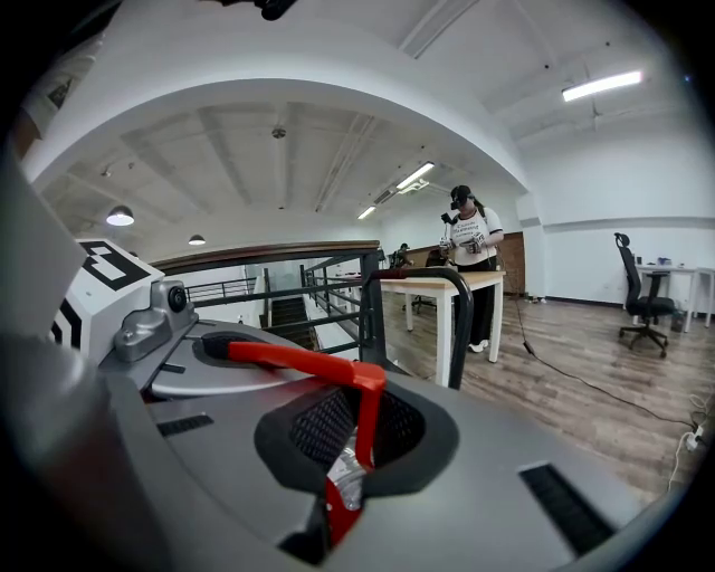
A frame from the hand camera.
Input: Compared to pixel column 470, row 201, how much farther from the lens is pixel column 205, row 280?
Output: 408 cm.
Input: ok so pixel column 422, row 209 and pixel column 236, row 286, which one is further away from the camera in this shot
Output: Pixel column 236, row 286.
Input: How far back from the lens is pixel column 323, row 199?
Output: 546 cm.
Input: Compared with pixel column 381, row 348, is pixel column 441, row 295 farther from the camera? (Y/N)
Output: N.
Input: Could you work out the distance between pixel column 422, row 209 and pixel column 441, row 295?
Output: 529 cm.
Input: Pixel column 205, row 280 to pixel column 470, row 201, how far?
Output: 838 cm.
Input: How distant is pixel column 381, row 348 from pixel column 236, row 286?
Output: 731 cm.
